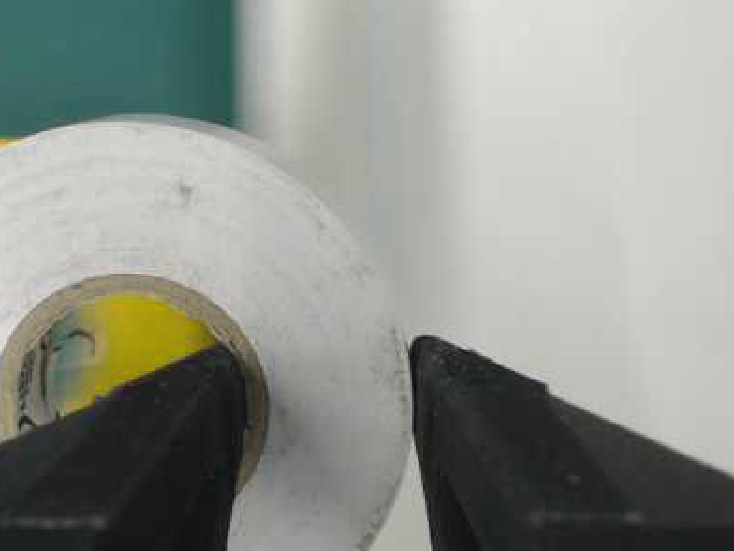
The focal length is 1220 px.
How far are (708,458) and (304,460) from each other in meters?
0.11

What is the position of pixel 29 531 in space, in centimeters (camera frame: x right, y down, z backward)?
(-2.4, 1.8, -8.7)

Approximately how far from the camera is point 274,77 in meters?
0.22

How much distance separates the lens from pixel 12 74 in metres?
0.23

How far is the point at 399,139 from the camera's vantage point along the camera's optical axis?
0.24 metres

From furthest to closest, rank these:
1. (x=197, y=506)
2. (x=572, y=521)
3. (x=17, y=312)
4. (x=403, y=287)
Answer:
(x=403, y=287) → (x=17, y=312) → (x=197, y=506) → (x=572, y=521)

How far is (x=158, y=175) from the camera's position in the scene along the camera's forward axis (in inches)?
6.25

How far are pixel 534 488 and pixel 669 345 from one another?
152mm

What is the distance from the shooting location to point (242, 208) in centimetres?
16.0

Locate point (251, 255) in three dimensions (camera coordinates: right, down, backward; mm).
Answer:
(-15, -3, -160)

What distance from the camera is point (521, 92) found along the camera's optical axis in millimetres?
248

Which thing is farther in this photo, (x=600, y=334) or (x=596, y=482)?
(x=600, y=334)

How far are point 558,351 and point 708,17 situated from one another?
77mm

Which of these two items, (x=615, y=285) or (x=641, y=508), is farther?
(x=615, y=285)

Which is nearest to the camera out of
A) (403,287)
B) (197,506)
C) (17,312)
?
(197,506)

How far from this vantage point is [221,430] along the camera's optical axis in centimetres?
13.7

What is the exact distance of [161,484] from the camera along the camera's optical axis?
0.11 metres

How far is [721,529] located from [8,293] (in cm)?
10.3

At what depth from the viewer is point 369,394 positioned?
0.527 feet

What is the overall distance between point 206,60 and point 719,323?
4.49 inches

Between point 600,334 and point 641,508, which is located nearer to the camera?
point 641,508

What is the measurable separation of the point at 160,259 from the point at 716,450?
131mm

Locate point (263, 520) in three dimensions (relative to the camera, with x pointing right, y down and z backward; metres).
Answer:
(-0.014, 0.033, -0.160)
